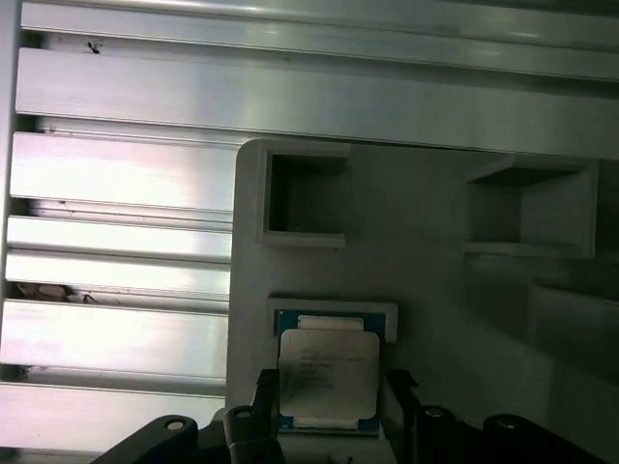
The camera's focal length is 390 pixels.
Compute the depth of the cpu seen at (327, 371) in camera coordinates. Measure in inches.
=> 6.4in.
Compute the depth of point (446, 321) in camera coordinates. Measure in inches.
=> 7.1in.
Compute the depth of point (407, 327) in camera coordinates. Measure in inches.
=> 7.0in.
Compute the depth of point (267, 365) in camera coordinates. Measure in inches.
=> 6.8in.
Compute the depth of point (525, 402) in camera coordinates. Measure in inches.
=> 7.1in.
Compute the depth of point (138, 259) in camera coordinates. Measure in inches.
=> 7.2in.
